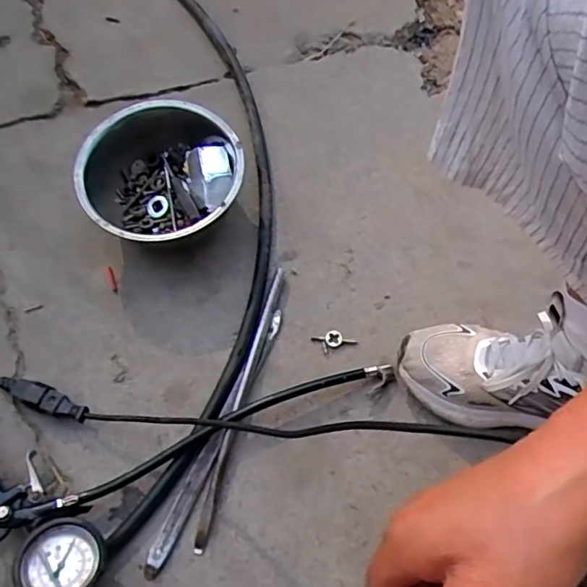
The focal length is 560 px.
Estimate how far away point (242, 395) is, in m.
0.577
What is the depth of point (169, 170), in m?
0.595
